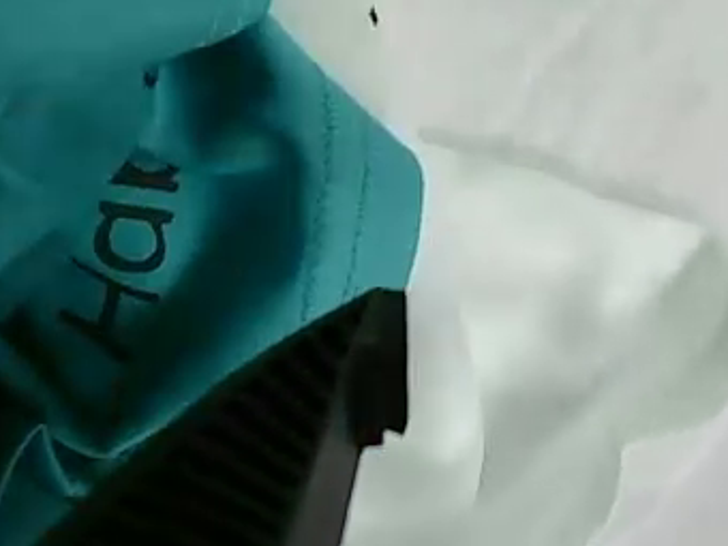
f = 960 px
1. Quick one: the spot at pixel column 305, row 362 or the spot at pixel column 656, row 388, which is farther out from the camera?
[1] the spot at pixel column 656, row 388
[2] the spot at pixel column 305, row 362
[1]
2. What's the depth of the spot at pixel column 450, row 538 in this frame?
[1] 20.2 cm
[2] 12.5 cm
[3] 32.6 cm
[1]
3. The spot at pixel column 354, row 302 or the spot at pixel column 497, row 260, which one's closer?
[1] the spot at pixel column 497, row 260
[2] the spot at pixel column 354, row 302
[2]
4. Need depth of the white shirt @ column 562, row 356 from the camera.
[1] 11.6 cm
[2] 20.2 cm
[2]
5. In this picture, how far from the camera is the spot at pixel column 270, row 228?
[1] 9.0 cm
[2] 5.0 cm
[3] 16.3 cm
[3]
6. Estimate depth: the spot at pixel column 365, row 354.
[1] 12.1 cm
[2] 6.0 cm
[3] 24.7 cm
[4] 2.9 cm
[1]
